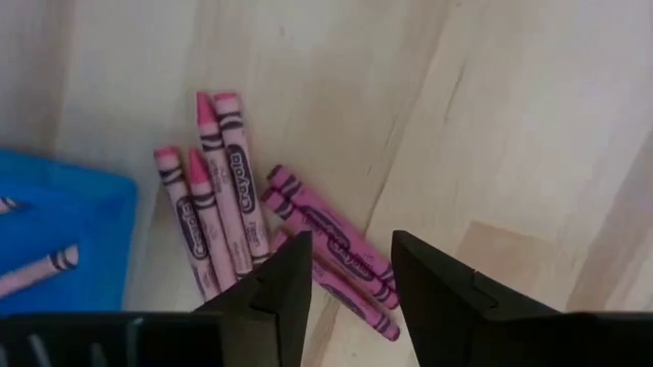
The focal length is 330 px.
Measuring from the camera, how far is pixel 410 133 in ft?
0.463

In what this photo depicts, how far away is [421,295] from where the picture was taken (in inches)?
3.22

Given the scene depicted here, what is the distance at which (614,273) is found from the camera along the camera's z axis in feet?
0.552

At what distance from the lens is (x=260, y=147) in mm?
138

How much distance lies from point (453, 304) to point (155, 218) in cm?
12.5

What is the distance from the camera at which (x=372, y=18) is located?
0.420 feet

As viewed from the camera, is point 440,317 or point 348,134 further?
point 348,134

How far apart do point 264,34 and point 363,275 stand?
0.357ft

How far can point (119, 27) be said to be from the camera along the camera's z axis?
0.122 m

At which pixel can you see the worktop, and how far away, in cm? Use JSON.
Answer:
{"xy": [490, 121], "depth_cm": 14.2}

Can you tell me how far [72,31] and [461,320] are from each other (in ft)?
0.514

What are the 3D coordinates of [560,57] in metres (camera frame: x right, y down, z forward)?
(0.099, -0.053, 0.137)

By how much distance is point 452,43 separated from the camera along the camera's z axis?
133mm

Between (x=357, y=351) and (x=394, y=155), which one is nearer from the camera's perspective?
(x=394, y=155)

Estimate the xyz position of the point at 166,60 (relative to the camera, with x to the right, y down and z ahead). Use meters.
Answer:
(-0.061, -0.048, 0.126)

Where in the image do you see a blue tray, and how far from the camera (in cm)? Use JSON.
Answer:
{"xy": [61, 234], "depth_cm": 13.7}

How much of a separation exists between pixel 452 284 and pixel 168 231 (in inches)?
4.76

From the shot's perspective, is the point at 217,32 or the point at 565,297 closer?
the point at 217,32

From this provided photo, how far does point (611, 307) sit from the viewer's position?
0.174m
